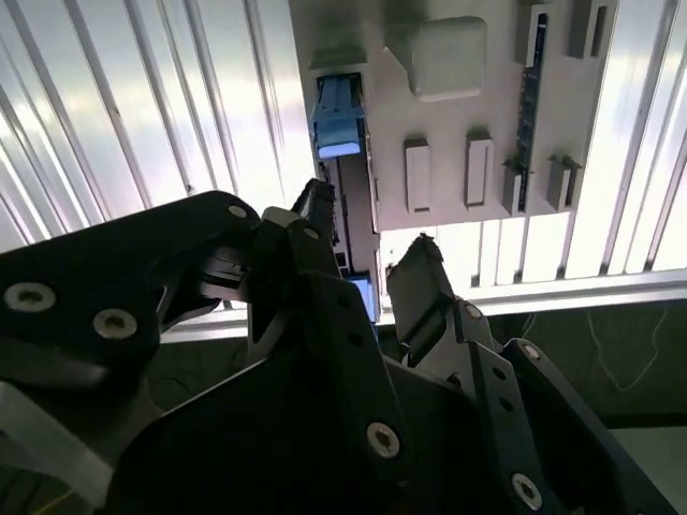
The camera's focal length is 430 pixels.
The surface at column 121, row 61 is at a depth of 0.30 meters.
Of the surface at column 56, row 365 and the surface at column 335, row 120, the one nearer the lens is the surface at column 56, row 365.
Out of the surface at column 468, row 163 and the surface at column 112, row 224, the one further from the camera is the surface at column 468, row 163.
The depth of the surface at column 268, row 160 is 0.34 meters.
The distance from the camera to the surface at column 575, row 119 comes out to 0.32 meters.
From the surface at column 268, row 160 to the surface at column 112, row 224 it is 0.27 meters.
